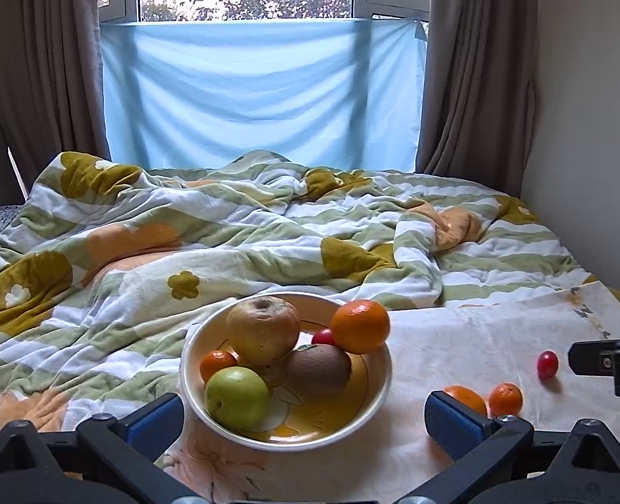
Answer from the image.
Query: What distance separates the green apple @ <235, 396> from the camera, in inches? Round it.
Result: ~11 in.
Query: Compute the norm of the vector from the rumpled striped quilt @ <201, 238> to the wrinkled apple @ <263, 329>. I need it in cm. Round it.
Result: ~62 cm.
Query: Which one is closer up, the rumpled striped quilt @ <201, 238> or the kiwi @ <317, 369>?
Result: The kiwi.
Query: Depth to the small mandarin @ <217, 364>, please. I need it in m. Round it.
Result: ~0.32 m.
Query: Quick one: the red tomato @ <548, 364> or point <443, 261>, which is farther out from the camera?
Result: Point <443, 261>.
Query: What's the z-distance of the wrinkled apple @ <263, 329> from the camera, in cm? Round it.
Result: ~33 cm.
